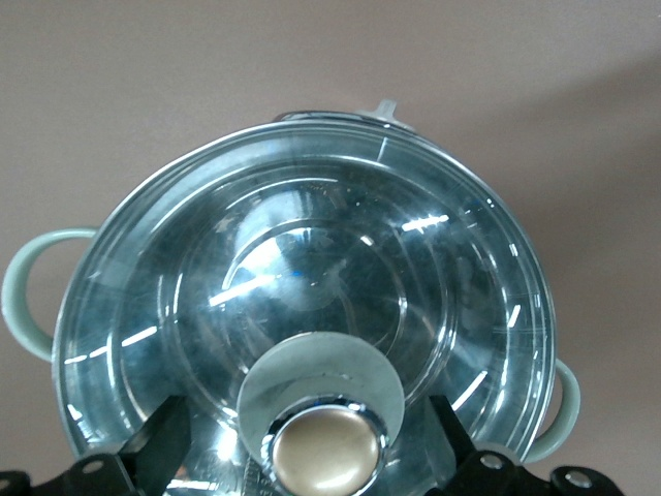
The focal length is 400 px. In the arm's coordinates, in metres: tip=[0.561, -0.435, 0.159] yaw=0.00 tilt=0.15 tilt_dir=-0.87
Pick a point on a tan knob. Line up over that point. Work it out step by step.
Tan knob: at (324, 455)
Where the gripper would land: (308, 403)
Error right in the picture ≈ 0.005 m
Error up in the picture ≈ -0.003 m
Picture right, in the arm's axes = (cos(yaw), sin(yaw)) = (cos(0.00), sin(0.00)) = (1.000, 0.000)
Picture up, in the arm's axes = (-sin(yaw), cos(yaw)) = (0.000, 1.000)
Move = error right × picture right + error up × picture up = 0.005 × (1.000, 0.000) + (-0.003) × (0.000, 1.000) = (0.005, -0.003) m
Target = tip + move = (0.561, -0.435) + (0.005, -0.003) = (0.566, -0.438) m
Length of the move = √(0.005² + (-0.003)²) = 0.006 m
Lined up before moving (within 0.02 m)? 0.006 < 0.02, so yes
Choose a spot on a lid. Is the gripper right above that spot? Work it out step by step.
Lid: at (306, 222)
Where the gripper would land: (308, 403)
Error right in the picture ≈ 0.004 m
Error up in the picture ≈ 0.062 m
Picture right, in the arm's axes = (cos(yaw), sin(yaw)) = (cos(0.00), sin(0.00)) = (1.000, 0.000)
Picture up, in the arm's axes = (-sin(yaw), cos(yaw)) = (0.000, 1.000)
Move = error right × picture right + error up × picture up = 0.004 × (1.000, 0.000) + 0.062 × (0.000, 1.000) = (0.004, 0.062) m
Target = tip + move = (0.561, -0.435) + (0.004, 0.062) = (0.565, -0.373) m
Length of the move = √(0.004² + 0.062²) = 0.062 m
Lined up (within 0.02 m)? 0.062 ≥ 0.02, so no
